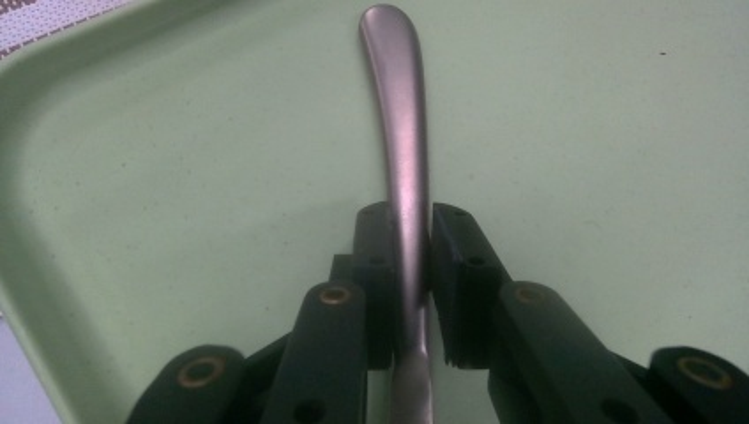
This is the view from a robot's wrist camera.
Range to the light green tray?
110mm

